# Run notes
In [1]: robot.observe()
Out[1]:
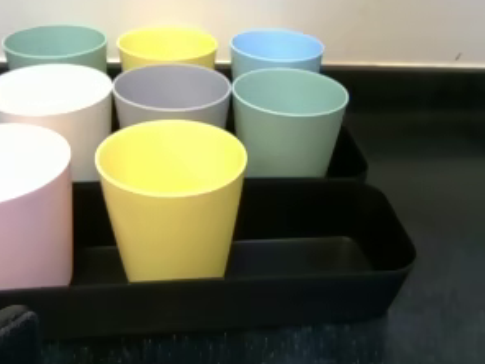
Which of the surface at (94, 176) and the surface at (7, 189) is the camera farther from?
surface at (94, 176)
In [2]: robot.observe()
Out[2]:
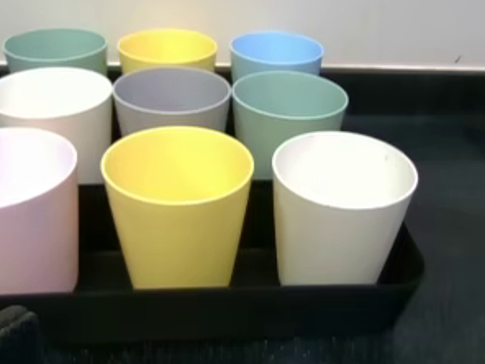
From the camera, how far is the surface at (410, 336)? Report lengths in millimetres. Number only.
289
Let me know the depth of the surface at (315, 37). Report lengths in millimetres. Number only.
475
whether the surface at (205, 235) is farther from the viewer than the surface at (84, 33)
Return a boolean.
False
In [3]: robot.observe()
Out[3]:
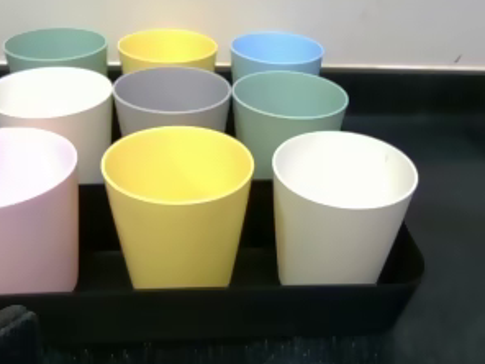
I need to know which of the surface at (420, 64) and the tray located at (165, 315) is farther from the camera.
surface at (420, 64)
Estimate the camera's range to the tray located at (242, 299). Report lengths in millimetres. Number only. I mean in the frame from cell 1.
268
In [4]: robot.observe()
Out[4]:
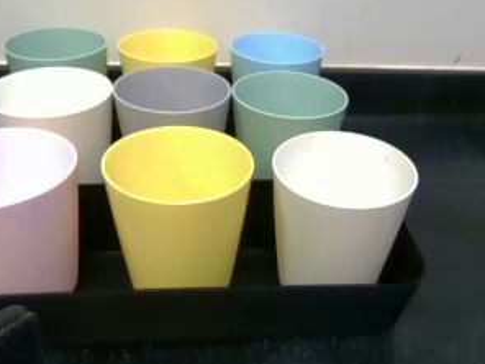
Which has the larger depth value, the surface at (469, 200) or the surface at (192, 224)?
surface at (469, 200)
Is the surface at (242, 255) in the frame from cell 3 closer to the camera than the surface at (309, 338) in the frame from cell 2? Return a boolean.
False
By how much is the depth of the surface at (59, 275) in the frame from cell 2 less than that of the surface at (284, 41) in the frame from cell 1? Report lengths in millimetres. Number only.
146
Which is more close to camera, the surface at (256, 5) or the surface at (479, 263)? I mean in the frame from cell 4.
surface at (479, 263)
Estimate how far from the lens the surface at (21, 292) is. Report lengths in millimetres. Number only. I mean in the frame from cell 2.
265
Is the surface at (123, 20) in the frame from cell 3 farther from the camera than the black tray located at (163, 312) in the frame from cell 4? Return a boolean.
True
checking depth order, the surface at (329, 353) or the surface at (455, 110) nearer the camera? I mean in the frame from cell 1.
surface at (329, 353)
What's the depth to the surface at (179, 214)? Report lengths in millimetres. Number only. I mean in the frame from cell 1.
243
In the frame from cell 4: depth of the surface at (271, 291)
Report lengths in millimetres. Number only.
265
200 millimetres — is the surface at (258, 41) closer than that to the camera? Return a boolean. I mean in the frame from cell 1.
False
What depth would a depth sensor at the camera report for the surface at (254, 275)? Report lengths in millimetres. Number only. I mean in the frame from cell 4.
324
